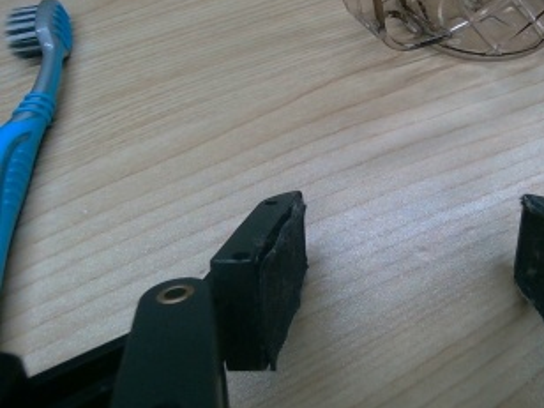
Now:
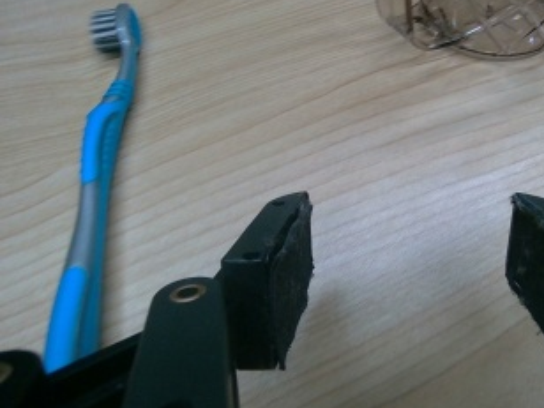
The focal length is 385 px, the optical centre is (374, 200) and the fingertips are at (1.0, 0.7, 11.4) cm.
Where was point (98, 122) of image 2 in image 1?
[3, 145]
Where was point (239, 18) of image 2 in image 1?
[189, 15]
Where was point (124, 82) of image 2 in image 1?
[42, 94]
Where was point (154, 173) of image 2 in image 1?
[75, 207]
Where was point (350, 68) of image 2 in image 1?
[316, 72]
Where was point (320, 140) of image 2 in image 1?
[275, 162]
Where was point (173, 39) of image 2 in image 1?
[111, 41]
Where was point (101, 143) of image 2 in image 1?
[5, 172]
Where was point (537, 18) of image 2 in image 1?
[533, 11]
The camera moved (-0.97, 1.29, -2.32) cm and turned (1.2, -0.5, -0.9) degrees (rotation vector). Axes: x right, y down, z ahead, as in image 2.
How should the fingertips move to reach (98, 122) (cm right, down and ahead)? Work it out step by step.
Same point in image 1: (3, 145)
Lens distortion: small
Without the rotation = (3, 145) rotated by (-1.2, 0.5, 0.9) degrees = (11, 148)
Shift in x = 11 - 98 = -87 px
Pixels from centre = 11 - 374 = -363 px
Depth = (focal length * move right - pixels from centre * move ahead) / shift = (385 * (-0.97) - (-363) * (-2.32)) / (-87) = (-373.45 - 842.16) / (-87) = -1215.61 / (-87) = 14.0 cm
Right of the camera ≈ -10.2 cm
Down from the camera ≈ -2.9 cm
Offset = (right, down, depth) - fingertips = (-10.2, -2.9, 14.0) - (1.0, 0.7, 11.4) = (-11.2, -3.6, 2.6) cm
Between the fingers? no
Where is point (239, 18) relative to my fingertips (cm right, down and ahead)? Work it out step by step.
Same point in image 1: (189, 15)
Lens distortion: small
Without the rotation = (189, 15) rotated by (-1.2, 0.5, 0.9) degrees = (198, 23)
Shift in x = 198 - 239 = -41 px
Pixels from centre = 198 - 374 = -176 px
Depth = (focal length * move right - pixels from centre * move ahead) / shift = (385 * (-0.97) - (-176) * (-2.32)) / (-41) = (-373.45 - 408.32) / (-41) = -781.77 / (-41) = 19.1 cm
Right of the camera ≈ -6.8 cm
Down from the camera ≈ -9.1 cm
Offset = (right, down, depth) - fingertips = (-6.8, -9.1, 19.1) - (1.0, 0.7, 11.4) = (-7.8, -9.8, 7.7) cm
Between the fingers? no
